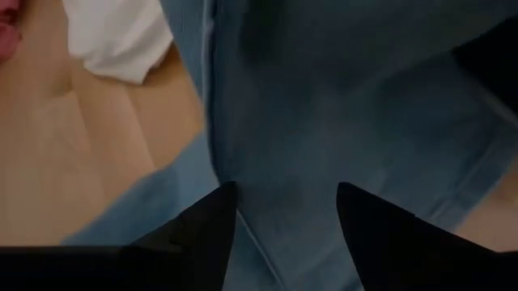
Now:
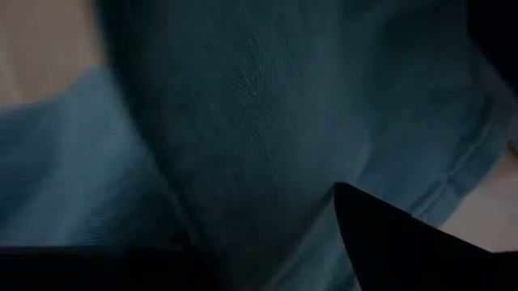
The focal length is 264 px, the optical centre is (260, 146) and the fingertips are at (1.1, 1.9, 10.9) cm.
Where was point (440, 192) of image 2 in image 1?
[447, 205]
